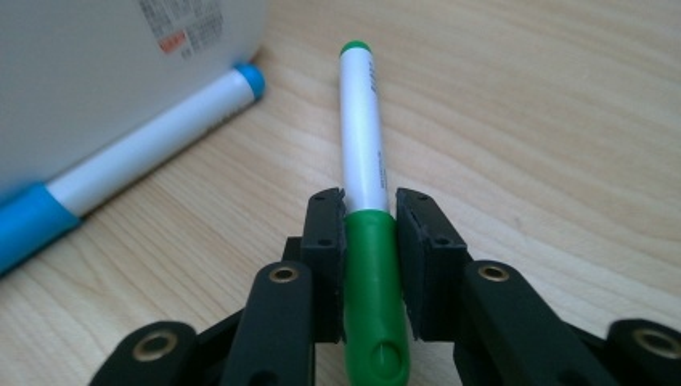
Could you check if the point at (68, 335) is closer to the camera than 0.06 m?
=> No
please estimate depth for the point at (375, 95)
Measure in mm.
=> 137
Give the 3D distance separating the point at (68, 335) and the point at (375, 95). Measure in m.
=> 0.131
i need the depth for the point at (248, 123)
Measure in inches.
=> 6.0
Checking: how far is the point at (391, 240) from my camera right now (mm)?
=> 90
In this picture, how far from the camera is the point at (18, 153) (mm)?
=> 108
